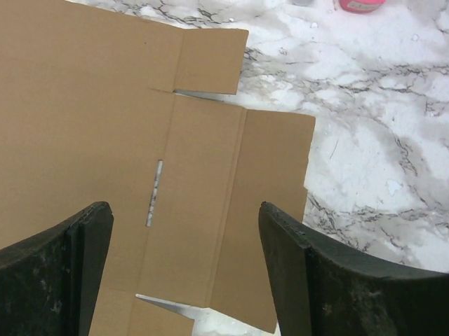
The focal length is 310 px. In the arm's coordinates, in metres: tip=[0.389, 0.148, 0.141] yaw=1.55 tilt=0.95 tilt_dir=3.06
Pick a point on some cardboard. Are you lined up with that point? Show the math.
Cardboard: pixel (43, 117)
Spot straight below the gripper: (179, 201)
Gap right in the picture ≈ -0.119 m
Gap up in the picture ≈ 0.076 m
Picture right, in the arm's axes = (cos(yaw), sin(yaw)) = (cos(1.55), sin(1.55)) = (0.021, 1.000)
Picture up, in the arm's axes = (-sin(yaw), cos(yaw)) = (-1.000, 0.021)
Move = gap right · picture right + gap up · picture up = -0.119 · (0.021, 1.000) + 0.076 · (-1.000, 0.021) = (-0.078, -0.117) m
Target = tip + move = (0.389, 0.148) + (-0.078, -0.117) = (0.311, 0.031) m
Length of the move = √((-0.078)² + (-0.117)²) = 0.141 m
Lined up (within 0.02 m)? 0.141 ≥ 0.02, so no
